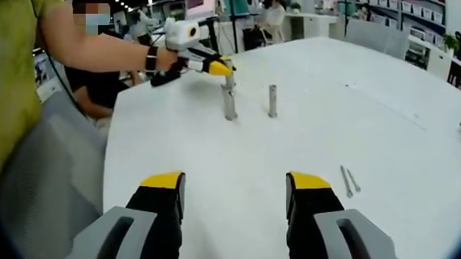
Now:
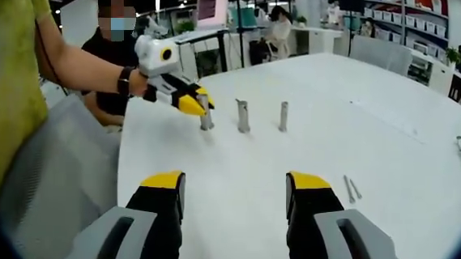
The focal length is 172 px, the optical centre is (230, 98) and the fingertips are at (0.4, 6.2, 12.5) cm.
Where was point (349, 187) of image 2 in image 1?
[347, 179]
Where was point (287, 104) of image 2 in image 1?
[275, 87]
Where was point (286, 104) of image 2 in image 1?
[274, 88]
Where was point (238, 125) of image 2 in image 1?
[225, 112]
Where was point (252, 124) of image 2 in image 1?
[241, 110]
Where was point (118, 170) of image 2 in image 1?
[105, 164]
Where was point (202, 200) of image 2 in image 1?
[200, 192]
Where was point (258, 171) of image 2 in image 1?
[247, 161]
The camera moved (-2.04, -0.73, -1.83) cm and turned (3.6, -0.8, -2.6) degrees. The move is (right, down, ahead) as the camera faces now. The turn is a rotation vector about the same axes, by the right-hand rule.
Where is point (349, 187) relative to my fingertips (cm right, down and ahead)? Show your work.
In image 1: (347, 179)
Lens distortion: too large to triangulate
Estimated depth ≈ 18.3 cm
Right of the camera ≈ 17.8 cm
Down from the camera ≈ 13.3 cm
Offset = (right, down, depth) - fingertips = (17.8, 13.3, 18.3) - (0.4, 6.2, 12.5) = (17.4, 7.1, 5.8) cm
Between the fingers? no
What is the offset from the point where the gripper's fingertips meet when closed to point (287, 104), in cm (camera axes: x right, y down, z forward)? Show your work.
In image 1: (275, 87)
Lens distortion: small
With the camera's turn undone = (275, 87) rotated by (-3.6, 0.8, 2.6) degrees = (278, 100)
Shift in x = 278 - 287 = -9 px, too small to triangulate
Estimated depth ≈ 31.3 cm
Right of the camera ≈ 10.8 cm
Down from the camera ≈ 1.0 cm
Offset = (right, down, depth) - fingertips = (10.8, 1.0, 31.3) - (0.4, 6.2, 12.5) = (10.4, -5.2, 18.8) cm
Between the fingers? no
